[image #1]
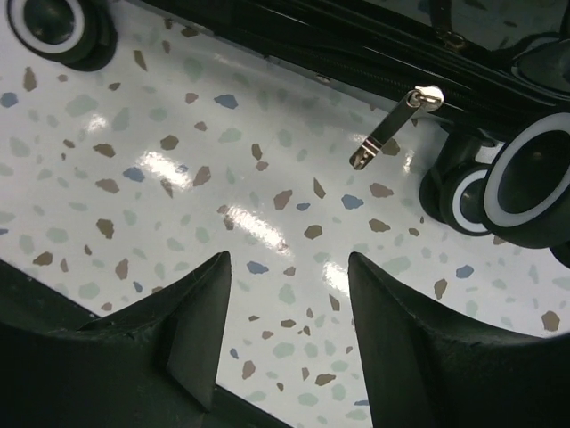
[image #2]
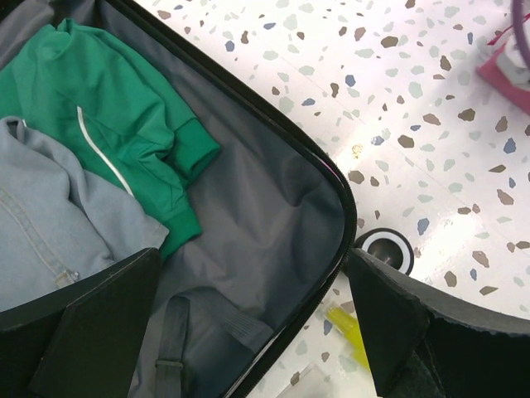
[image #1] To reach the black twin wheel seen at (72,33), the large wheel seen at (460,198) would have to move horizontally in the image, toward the left.
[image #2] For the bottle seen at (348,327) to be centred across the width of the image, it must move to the left.
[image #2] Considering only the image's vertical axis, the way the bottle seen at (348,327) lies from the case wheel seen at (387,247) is down.
